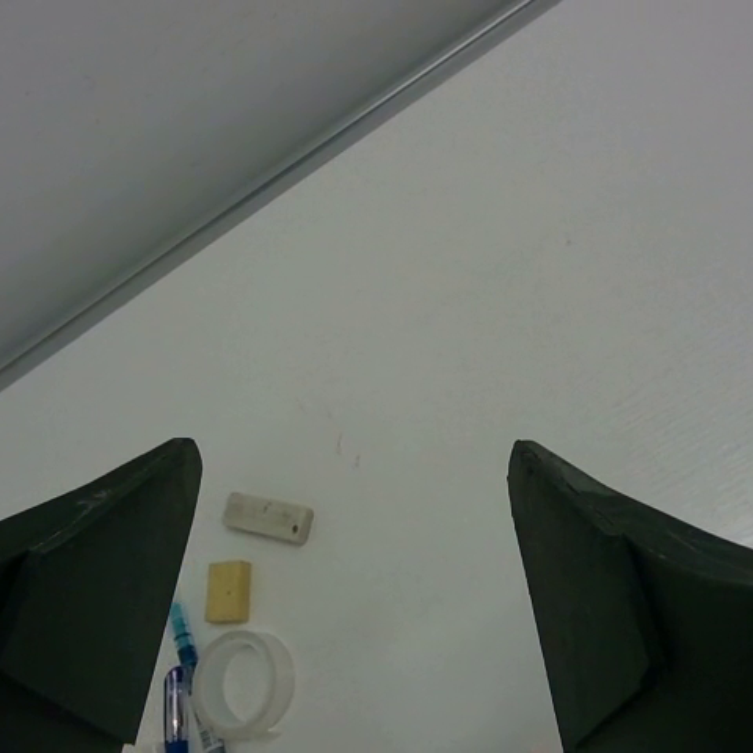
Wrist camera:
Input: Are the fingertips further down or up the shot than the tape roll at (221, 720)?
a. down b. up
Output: b
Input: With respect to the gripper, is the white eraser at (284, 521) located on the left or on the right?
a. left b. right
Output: a
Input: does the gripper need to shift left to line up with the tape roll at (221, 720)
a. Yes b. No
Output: a
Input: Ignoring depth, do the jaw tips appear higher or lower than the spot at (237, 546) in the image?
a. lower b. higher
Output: b
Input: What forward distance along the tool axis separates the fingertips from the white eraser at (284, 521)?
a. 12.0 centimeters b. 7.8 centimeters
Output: b
